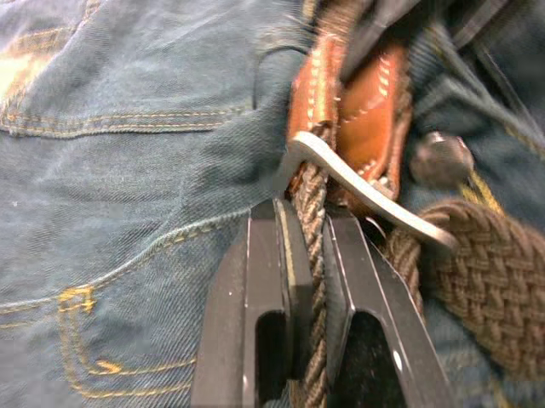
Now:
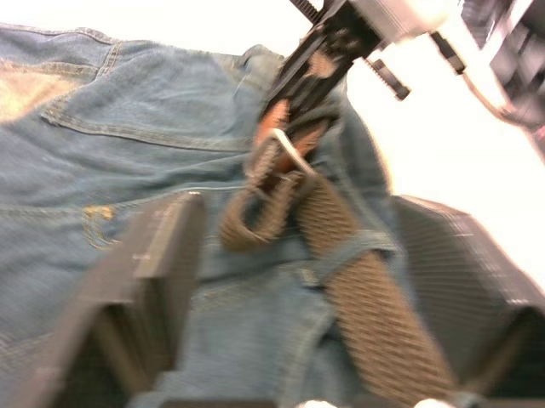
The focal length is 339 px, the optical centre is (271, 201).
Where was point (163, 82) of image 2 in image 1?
[162, 18]
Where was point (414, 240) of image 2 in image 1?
on the gripper
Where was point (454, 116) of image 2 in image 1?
out of view
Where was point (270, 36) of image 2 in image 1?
out of view
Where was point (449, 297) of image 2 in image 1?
on the gripper
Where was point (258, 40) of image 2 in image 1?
out of view
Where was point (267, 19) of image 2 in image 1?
out of view
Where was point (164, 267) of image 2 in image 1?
on the gripper
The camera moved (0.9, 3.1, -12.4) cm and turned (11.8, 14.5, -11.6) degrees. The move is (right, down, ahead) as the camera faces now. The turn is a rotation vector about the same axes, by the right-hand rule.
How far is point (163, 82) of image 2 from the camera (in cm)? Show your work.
Same point in image 1: (162, 18)
Lens distortion: small
Without the rotation = (162, 18) rotated by (-11.8, -14.5, 11.6) degrees = (108, 60)
Shift in x = 108 - 163 = -55 px
Pixels from centre = 108 - 271 = -163 px
Depth = (focal length * move right - pixels from centre * move ahead) / shift = (339 * 0.9 - (-163) * (-12.4)) / (-55) = (305.1 - 2021.2) / (-55) = -1716.1 / (-55) = 31.2 cm
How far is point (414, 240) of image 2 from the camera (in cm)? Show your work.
Same point in image 1: it moves with the camera, so can't triangulate
Depth: about 8.8 cm
